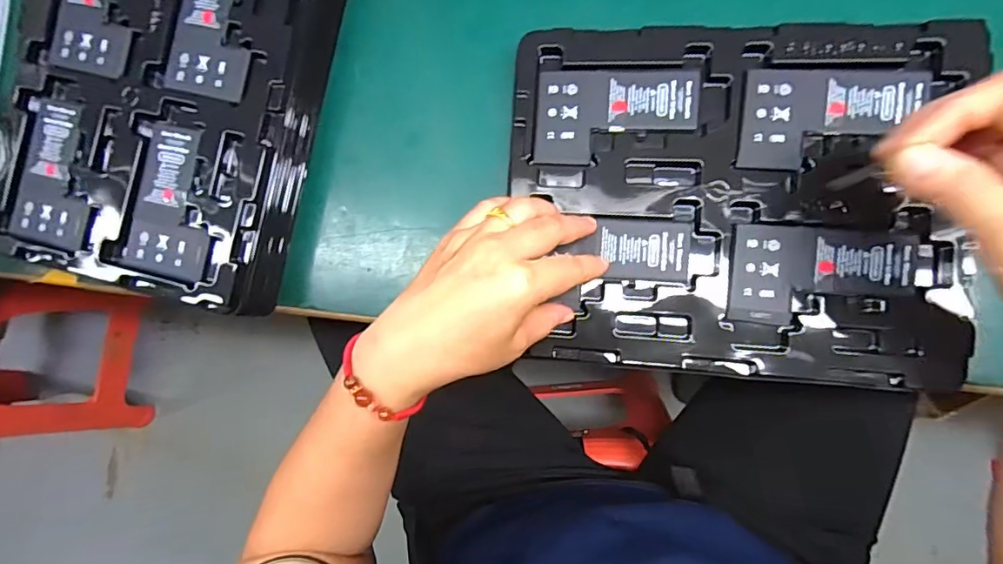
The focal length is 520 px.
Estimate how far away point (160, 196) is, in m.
0.359
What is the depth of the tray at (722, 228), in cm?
32.6
